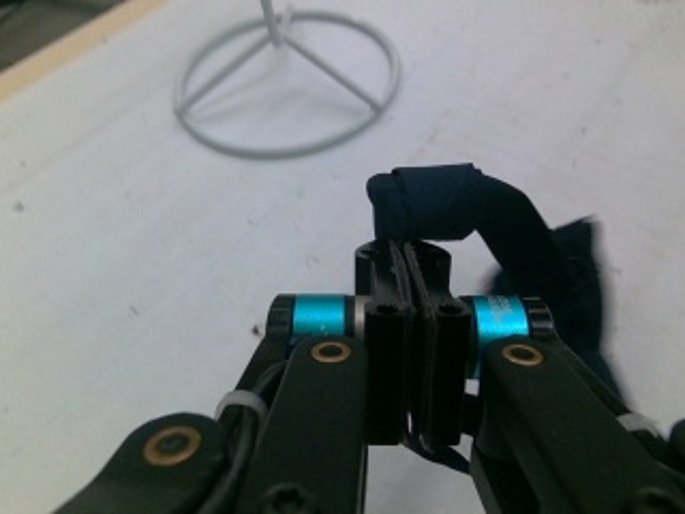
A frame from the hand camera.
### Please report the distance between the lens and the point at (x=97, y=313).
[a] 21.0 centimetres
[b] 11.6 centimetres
[a]

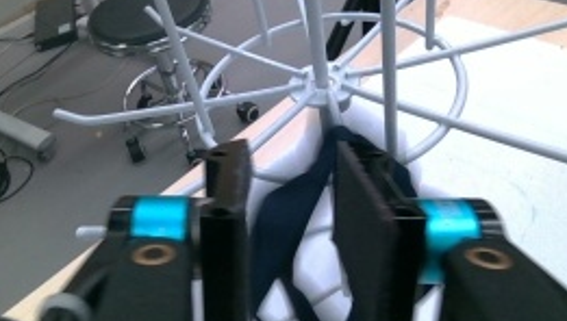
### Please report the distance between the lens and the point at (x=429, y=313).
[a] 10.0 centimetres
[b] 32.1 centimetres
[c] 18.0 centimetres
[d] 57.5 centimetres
[b]

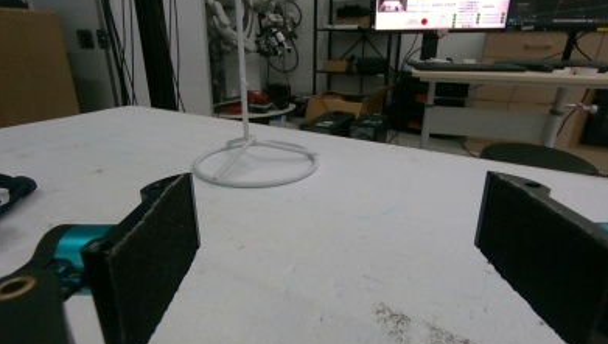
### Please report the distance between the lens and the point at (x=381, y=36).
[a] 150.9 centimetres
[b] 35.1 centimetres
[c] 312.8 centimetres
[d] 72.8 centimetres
[c]

